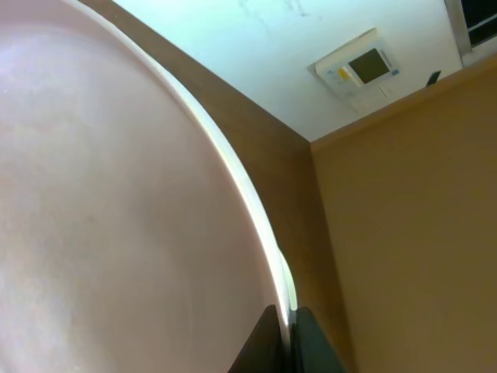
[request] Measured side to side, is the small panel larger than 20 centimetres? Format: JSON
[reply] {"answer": false}
